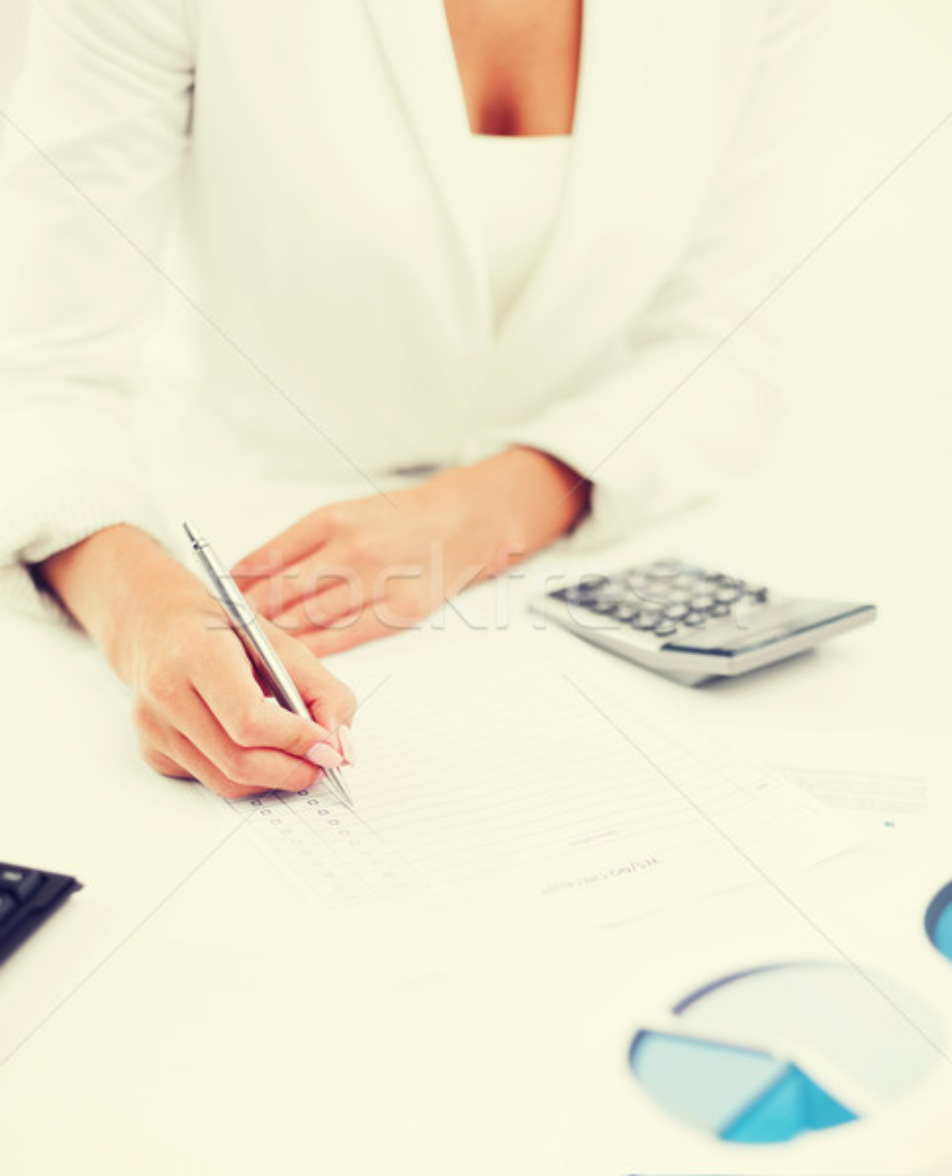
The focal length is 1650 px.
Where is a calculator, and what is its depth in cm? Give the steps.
Location: (696, 618)
Edge pixels: (531, 606), (868, 622)
Size in pixels = √((868 − 531)² + (622 − 606)²) = 337 px
True size ≈ 15.1 cm
Distance from the camera = focal length × true size / size in pixels = 1650 × 15.1 / 337 = 73.9 cm
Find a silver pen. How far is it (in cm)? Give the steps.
Location: (257, 643)
Edge pixels: (187, 524), (353, 806)
Size in pixels = √((353 − 187)² + (806 − 524)²) = 327 px
True size ≈ 12.6 cm
Distance from the camera = focal length × true size / size in pixels = 1650 × 12.6 / 327 = 63.6 cm
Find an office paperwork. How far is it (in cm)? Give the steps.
Location: (527, 796)
Edge pixels: (239, 802), (839, 826)
Size in pixels = √((839 − 239)² + (826 − 802)²) = 600 px
True size ≈ 22.7 cm
Distance from the camera = focal length × true size / size in pixels = 1650 × 22.7 / 600 = 62.4 cm
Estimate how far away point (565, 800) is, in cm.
62.9
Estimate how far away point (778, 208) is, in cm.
100.1
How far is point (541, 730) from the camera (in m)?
0.678
